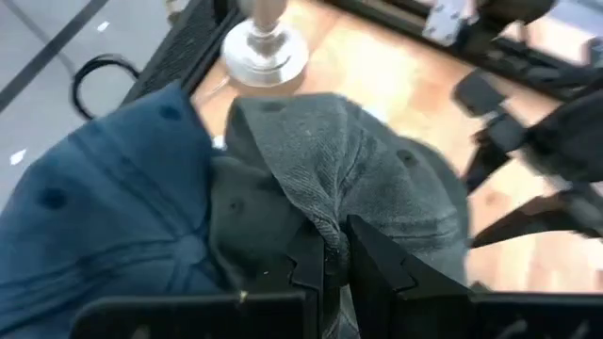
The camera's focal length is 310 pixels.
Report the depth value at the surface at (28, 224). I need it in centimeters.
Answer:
~14.0 centimeters.
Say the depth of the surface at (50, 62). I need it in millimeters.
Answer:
~1338 millimeters.
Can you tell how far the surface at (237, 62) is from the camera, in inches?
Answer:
~17.1 inches.
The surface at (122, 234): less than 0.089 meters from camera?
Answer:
No.
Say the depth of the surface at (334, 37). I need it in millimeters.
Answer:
~508 millimeters.
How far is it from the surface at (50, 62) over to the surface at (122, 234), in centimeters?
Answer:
~165.3 centimeters.
